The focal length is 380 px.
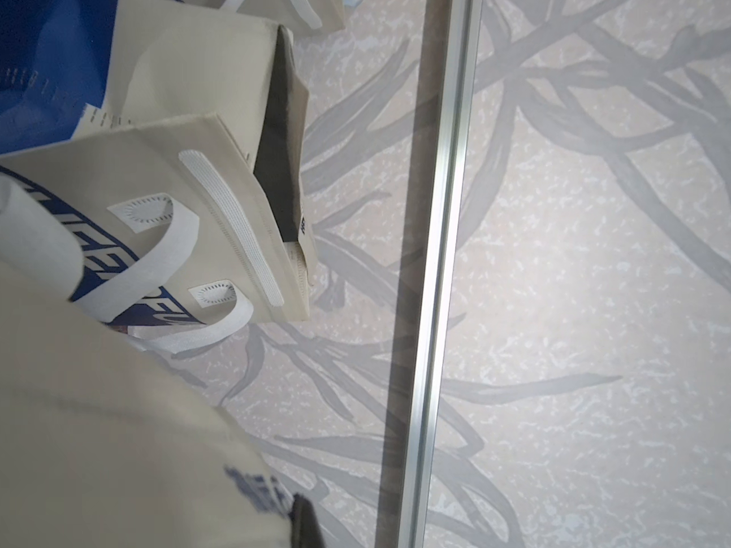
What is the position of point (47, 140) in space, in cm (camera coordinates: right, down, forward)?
(-14.5, -5.7, 15.1)

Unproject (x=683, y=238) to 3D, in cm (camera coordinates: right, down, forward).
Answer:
(31.8, -3.1, 47.6)

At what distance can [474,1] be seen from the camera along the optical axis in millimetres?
422

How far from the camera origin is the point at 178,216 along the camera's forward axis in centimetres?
16.7

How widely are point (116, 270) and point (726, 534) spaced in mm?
669

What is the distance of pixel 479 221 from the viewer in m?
0.478

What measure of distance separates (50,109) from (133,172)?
0.058 m

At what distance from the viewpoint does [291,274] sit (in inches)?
9.36

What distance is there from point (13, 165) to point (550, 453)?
563 mm

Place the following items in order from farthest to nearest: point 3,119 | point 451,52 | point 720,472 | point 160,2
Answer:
point 720,472
point 451,52
point 160,2
point 3,119

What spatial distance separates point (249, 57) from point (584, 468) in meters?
0.541

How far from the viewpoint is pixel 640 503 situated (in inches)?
19.65

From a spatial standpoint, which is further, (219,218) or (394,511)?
(394,511)

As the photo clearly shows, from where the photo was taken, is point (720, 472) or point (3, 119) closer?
point (3, 119)

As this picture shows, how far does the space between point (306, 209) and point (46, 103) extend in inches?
13.27

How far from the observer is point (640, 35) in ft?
1.506

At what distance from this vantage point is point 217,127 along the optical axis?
0.129m

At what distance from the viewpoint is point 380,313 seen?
1.606 feet

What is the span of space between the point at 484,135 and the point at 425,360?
0.243 meters

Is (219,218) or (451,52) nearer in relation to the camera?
(219,218)

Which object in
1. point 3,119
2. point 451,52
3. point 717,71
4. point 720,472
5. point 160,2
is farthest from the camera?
point 720,472

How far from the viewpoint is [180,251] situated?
17.7cm

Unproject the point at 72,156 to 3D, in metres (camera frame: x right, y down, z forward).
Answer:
(-0.108, -0.041, 0.124)
